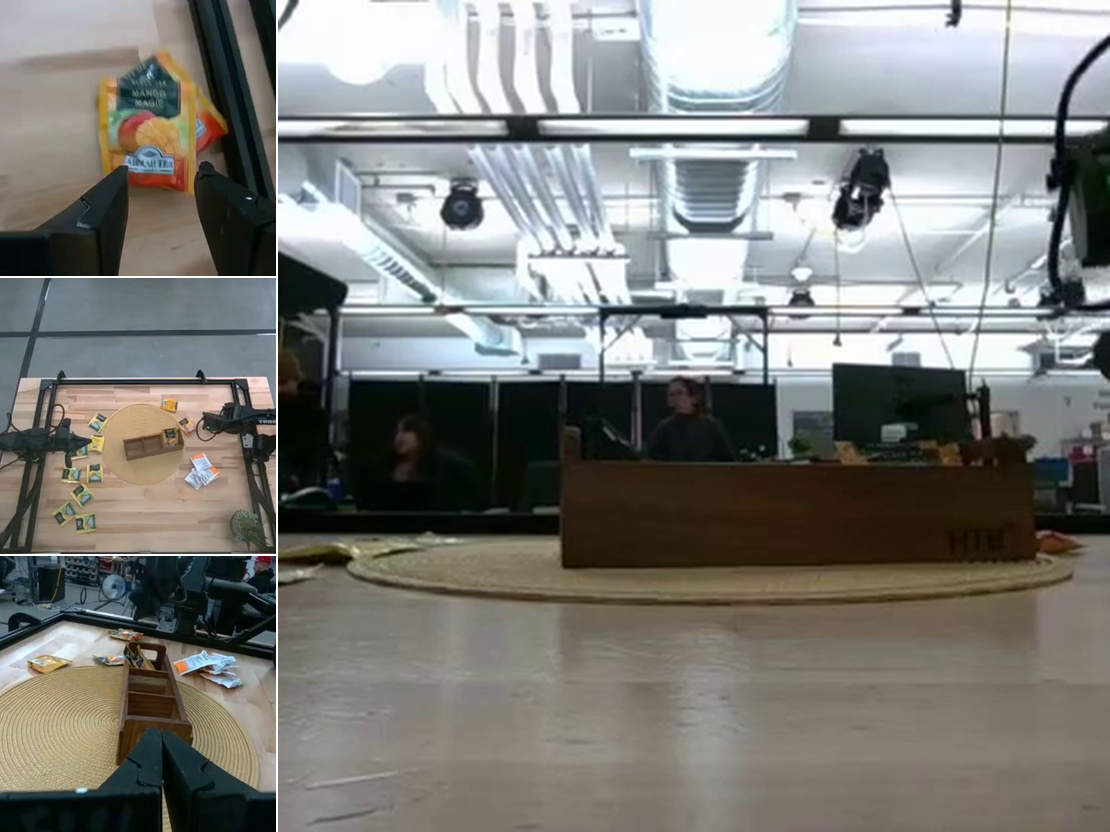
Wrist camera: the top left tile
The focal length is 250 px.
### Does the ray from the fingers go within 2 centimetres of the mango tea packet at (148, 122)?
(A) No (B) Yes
B

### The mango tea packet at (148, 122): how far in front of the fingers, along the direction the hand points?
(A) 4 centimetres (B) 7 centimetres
B

